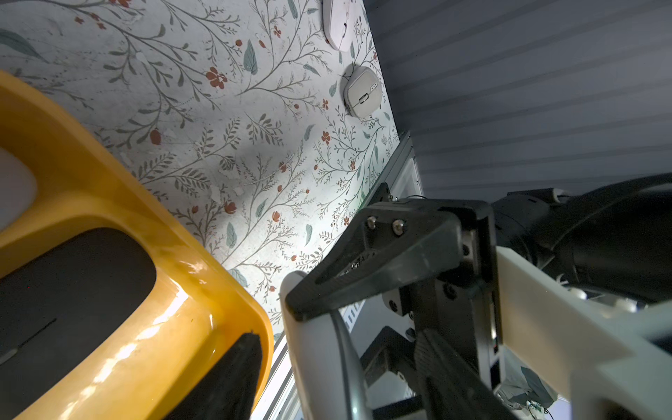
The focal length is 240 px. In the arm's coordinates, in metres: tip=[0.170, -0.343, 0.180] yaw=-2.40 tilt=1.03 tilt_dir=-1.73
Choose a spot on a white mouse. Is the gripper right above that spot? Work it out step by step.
White mouse: pixel (339, 22)
Where the gripper would land: (335, 342)
Gap right in the picture: about 0.176 m
Gap up in the picture: about 0.323 m
Picture right, in the arm's axes = (cos(yaw), sin(yaw)) = (cos(-2.40), sin(-2.40)) = (-0.737, -0.675)
Picture up, in the arm's axes = (-sin(yaw), cos(yaw)) = (0.675, -0.737)
Move = gap right * picture right + gap up * picture up = 0.176 * (-0.737, -0.675) + 0.323 * (0.675, -0.737) = (0.088, -0.357) m
New position = tip + move = (0.170, -0.343) + (0.088, -0.357) = (0.258, -0.700) m
Distance to move = sqrt(0.088^2 + (-0.357)^2) = 0.368 m
Lined up (within 0.02 m)? 0.368 >= 0.02, so no
